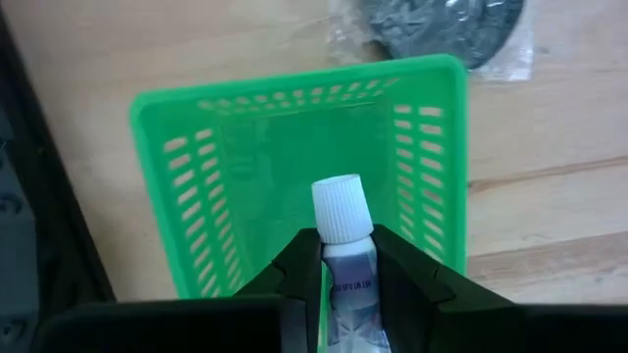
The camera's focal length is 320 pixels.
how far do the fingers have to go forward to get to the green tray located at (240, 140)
7.2 centimeters more.
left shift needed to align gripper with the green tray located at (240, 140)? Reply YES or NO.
YES
